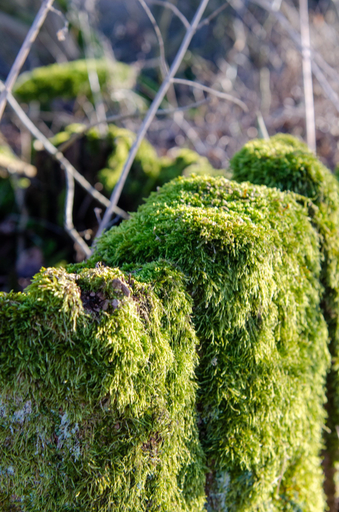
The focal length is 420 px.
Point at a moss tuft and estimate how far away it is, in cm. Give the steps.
Pixel: (69, 80)
Edges: (13, 88), (134, 71)
Size in the image = √((134 - 13)² + (88 - 71)²) = 122 px
True size ≈ 25.0 cm
Depth = focal length × true size / size in the image = 420 × 25.0 / 122 = 86.1 cm
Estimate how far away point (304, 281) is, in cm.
33.0
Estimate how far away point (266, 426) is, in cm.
31.4
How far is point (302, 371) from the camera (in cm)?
33.2
